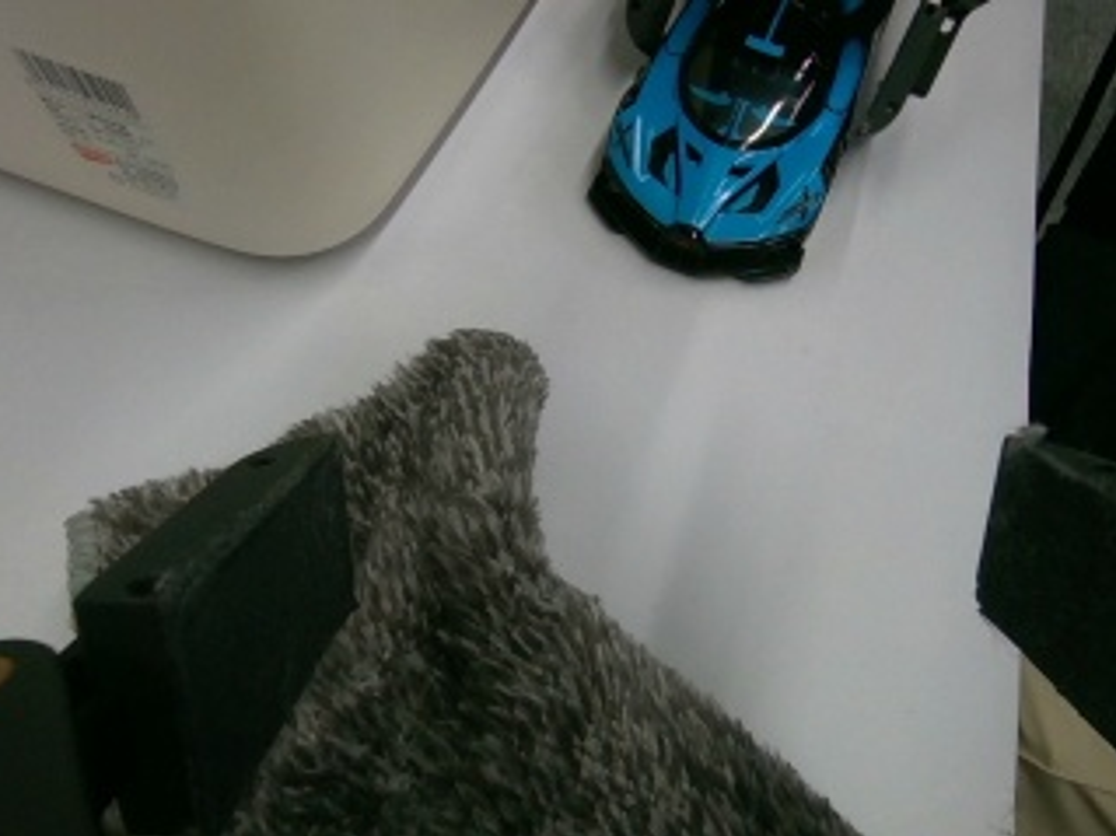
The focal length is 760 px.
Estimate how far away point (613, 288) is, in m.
0.222
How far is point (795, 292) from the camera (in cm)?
22.8
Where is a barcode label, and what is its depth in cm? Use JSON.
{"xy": [50, 75], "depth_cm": 15.4}
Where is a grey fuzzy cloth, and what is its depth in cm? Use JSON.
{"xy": [491, 722], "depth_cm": 9.9}
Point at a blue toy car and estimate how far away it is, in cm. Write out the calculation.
Location: (725, 148)
Endpoints: (634, 83), (839, 154)
Apparent size = sqrt((839 - 634)^2 + (154 - 83)^2) = 217 px
Actual size: about 6.5 cm
Distance from the camera = focal length * actual size / apparent size = 760 * 6.5 / 217 = 22.8 cm
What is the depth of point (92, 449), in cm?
18.5
